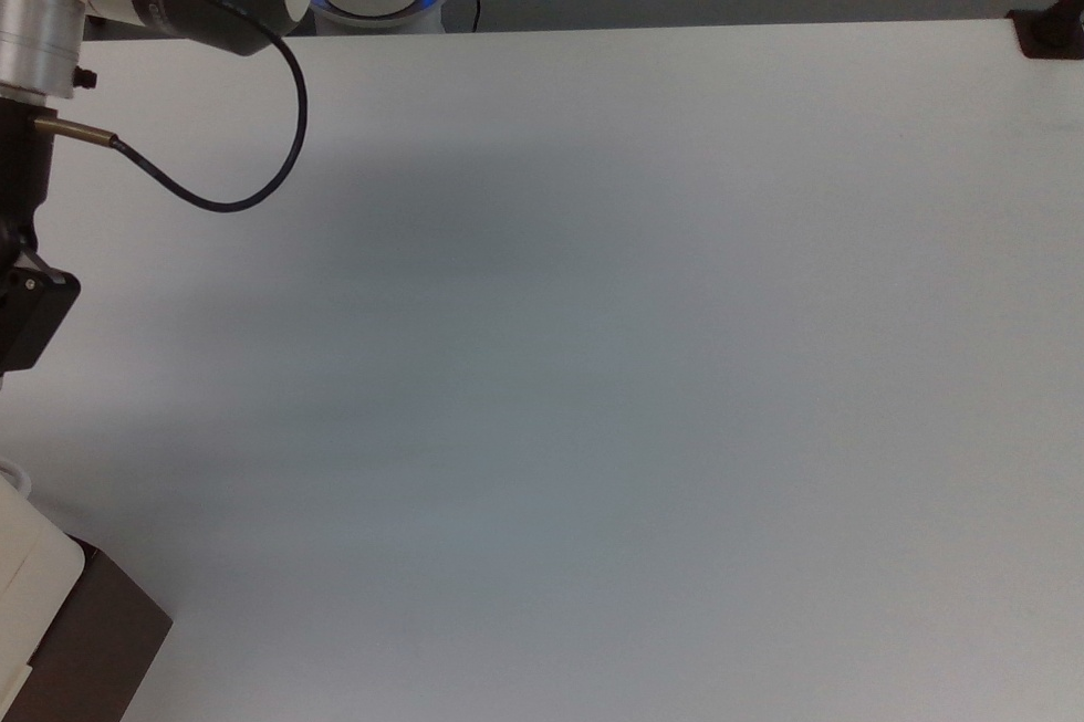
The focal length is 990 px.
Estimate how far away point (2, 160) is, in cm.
47.4
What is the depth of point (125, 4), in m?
0.545
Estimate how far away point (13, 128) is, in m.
0.474
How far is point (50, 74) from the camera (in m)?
0.476
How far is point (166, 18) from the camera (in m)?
0.548
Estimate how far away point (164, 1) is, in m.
0.535
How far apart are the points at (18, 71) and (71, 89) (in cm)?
3.5
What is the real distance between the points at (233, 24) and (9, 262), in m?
0.176
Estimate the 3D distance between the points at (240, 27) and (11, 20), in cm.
12.5
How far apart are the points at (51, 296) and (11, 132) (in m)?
0.080
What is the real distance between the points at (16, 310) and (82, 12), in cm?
15.1
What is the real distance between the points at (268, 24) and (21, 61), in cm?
14.0
